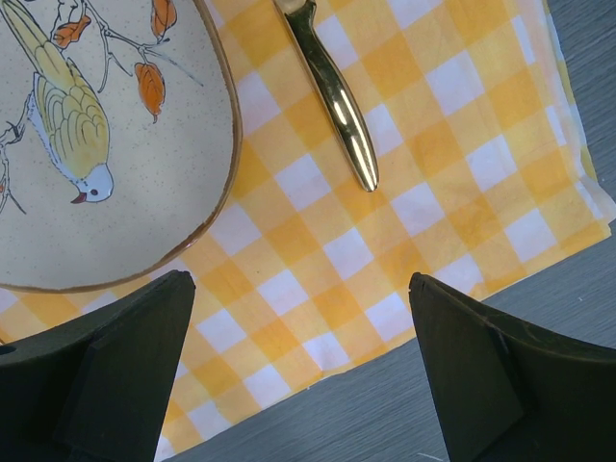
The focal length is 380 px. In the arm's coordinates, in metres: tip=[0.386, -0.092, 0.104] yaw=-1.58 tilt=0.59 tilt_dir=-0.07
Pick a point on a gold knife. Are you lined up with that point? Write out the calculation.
Gold knife: at (304, 18)
Spot straight below the gripper: (296, 224)
Error right in the picture ~ 0.005 m
Error up in the picture ~ 0.110 m
Picture right, in the arm's axes = (cos(yaw), sin(yaw)) = (cos(-1.58), sin(-1.58)) = (-0.009, -1.000)
Picture up, in the arm's axes = (-sin(yaw), cos(yaw)) = (1.000, -0.009)
Move = error right * picture right + error up * picture up = 0.005 * (-0.009, -1.000) + 0.110 * (1.000, -0.009) = (0.110, -0.006) m
Goal = tip + move = (0.386, -0.092) + (0.110, -0.006) = (0.496, -0.098) m
Distance to move = sqrt(0.110**2 + (-0.006)**2) = 0.110 m
Lined up (within 0.02 m)? 0.110 >= 0.02, so no
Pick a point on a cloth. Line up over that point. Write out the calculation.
Cloth: at (488, 196)
Spot straight below the gripper: (296, 224)
Error right in the picture ~ 0.116 m
Error up in the picture ~ 0.017 m
Picture right, in the arm's axes = (cos(yaw), sin(yaw)) = (cos(-1.58), sin(-1.58)) = (-0.009, -1.000)
Picture up, in the arm's axes = (-sin(yaw), cos(yaw)) = (1.000, -0.009)
Move = error right * picture right + error up * picture up = 0.116 * (-0.009, -1.000) + 0.017 * (1.000, -0.009) = (0.016, -0.116) m
Goal = tip + move = (0.386, -0.092) + (0.016, -0.116) = (0.402, -0.208) m
Distance to move = sqrt(0.016**2 + (-0.116)**2) = 0.117 m
Already lined up (within 0.02 m)? 0.117 >= 0.02, so no
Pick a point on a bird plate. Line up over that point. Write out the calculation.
Bird plate: at (120, 134)
Spot straight below the gripper: (296, 224)
Error right in the picture ~ -0.093 m
Error up in the picture ~ 0.053 m
Picture right, in the arm's axes = (cos(yaw), sin(yaw)) = (cos(-1.58), sin(-1.58)) = (-0.009, -1.000)
Picture up, in the arm's axes = (-sin(yaw), cos(yaw)) = (1.000, -0.009)
Move = error right * picture right + error up * picture up = -0.093 * (-0.009, -1.000) + 0.053 * (1.000, -0.009) = (0.054, 0.093) m
Goal = tip + move = (0.386, -0.092) + (0.054, 0.093) = (0.440, 0.001) m
Distance to move = sqrt(0.054**2 + 0.093**2) = 0.108 m
Already lined up (within 0.02 m)? 0.108 >= 0.02, so no
